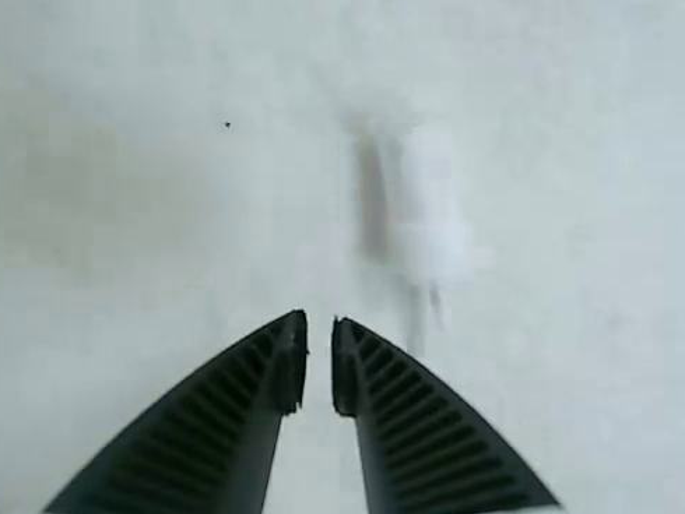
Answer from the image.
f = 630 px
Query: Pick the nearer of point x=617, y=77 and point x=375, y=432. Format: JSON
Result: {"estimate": "point x=375, y=432"}
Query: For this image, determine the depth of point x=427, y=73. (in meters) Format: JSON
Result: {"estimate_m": 0.174}
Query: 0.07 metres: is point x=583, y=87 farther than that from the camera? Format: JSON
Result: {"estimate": true}
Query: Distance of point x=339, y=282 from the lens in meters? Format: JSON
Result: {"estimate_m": 0.185}
